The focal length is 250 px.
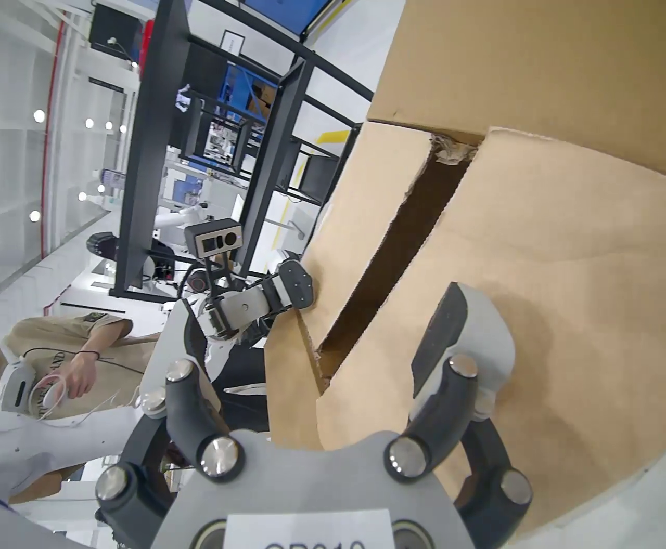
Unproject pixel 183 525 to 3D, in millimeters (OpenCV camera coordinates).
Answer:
(-33, 59, 55)

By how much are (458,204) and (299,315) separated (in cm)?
23.7

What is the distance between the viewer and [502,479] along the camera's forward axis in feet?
0.207

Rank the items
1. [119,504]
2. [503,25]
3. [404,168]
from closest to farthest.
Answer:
[119,504] → [503,25] → [404,168]

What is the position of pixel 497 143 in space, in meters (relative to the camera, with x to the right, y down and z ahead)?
(0.098, -0.073, 0.138)

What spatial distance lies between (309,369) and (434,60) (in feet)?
0.998

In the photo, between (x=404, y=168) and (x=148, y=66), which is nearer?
(x=404, y=168)

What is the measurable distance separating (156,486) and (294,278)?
237 millimetres

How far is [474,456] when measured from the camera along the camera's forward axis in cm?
7.2

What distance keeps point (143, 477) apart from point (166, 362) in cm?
3.2

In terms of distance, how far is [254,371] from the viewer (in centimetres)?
93.1

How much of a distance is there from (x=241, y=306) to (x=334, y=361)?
4.88 inches

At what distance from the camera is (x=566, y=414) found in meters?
0.098

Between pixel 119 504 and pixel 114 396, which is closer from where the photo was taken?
pixel 119 504

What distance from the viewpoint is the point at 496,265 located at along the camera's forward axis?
132 mm

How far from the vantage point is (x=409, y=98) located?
0.207m

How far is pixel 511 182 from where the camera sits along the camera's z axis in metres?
0.130

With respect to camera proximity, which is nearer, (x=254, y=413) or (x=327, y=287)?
(x=327, y=287)

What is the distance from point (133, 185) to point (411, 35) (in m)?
0.651

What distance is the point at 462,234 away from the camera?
15.1cm

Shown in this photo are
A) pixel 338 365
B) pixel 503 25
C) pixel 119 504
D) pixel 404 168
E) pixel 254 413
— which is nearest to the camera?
pixel 119 504

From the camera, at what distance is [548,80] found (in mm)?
115

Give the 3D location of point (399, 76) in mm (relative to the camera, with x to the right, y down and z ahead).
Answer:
(68, -178, 222)
